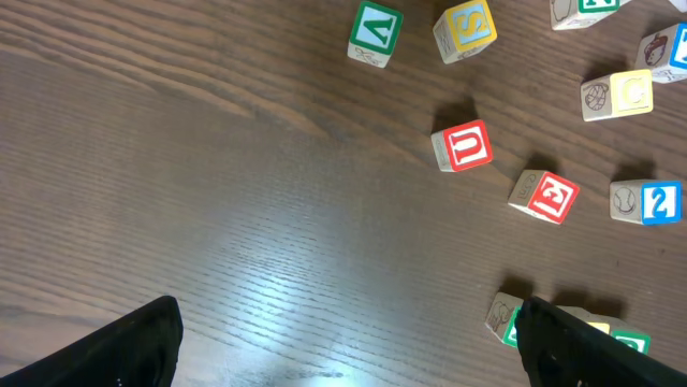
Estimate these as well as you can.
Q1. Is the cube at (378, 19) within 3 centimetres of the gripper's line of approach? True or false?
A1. False

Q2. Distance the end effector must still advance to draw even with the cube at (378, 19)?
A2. Close to 189 millimetres.

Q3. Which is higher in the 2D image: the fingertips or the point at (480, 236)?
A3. The point at (480, 236) is higher in the 2D image.

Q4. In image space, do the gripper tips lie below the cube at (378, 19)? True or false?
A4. True.

